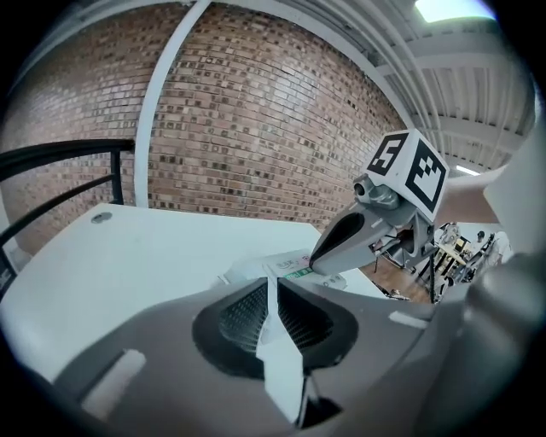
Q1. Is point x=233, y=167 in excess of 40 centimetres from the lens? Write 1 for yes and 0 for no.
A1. 1

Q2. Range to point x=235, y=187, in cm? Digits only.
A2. 97.2

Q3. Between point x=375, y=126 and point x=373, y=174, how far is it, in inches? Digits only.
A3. 72.7

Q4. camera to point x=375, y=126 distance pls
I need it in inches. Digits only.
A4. 44.4

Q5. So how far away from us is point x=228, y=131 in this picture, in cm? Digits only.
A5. 77.6

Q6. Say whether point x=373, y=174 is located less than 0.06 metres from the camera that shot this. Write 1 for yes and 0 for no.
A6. 0

